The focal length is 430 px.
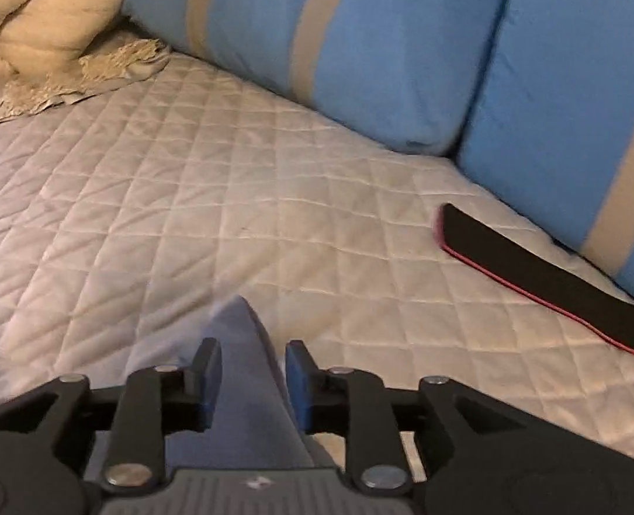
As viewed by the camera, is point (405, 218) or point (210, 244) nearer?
point (210, 244)

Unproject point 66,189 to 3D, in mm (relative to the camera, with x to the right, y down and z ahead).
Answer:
(-231, -63, 353)

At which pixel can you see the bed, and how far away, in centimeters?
(140, 201), 35.3 centimeters

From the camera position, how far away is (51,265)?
0.280 metres

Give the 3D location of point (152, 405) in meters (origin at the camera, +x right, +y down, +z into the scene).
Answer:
(-0.031, 0.029, 0.076)

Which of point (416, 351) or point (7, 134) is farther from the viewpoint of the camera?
point (7, 134)

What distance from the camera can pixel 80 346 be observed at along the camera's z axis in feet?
0.776

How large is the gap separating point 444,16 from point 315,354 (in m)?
0.365

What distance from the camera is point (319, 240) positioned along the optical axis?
337 mm

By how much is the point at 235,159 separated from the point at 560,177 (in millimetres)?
321

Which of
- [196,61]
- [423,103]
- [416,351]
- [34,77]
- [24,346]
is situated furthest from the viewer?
[196,61]

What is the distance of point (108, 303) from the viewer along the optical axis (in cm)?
26.4

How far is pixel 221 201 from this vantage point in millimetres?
364

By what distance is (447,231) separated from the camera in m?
0.368

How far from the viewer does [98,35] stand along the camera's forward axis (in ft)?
2.013

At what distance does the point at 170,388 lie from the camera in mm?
93

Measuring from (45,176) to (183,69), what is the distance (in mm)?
321

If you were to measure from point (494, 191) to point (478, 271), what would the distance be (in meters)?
0.115
